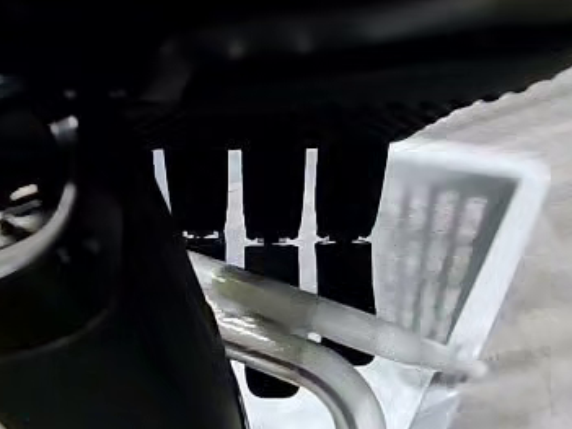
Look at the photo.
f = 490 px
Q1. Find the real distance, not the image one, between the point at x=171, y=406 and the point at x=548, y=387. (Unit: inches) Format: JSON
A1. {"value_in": 25}

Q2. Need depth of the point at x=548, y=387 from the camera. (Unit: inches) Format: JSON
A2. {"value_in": 23}

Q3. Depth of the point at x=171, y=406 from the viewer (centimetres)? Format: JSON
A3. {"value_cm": 7}

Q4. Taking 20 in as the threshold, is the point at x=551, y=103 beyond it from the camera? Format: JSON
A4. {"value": true}

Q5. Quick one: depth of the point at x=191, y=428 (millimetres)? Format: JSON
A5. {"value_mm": 71}

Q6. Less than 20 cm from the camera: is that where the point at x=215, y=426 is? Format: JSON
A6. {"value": true}

